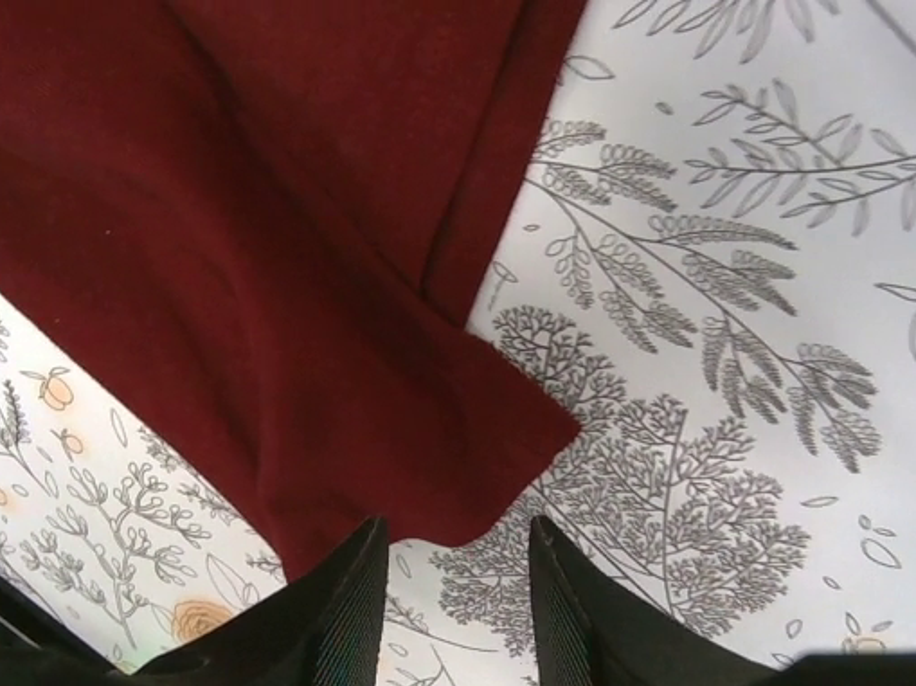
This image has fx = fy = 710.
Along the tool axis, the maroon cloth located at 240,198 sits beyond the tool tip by 6.2 cm.
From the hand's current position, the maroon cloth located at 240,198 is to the left.
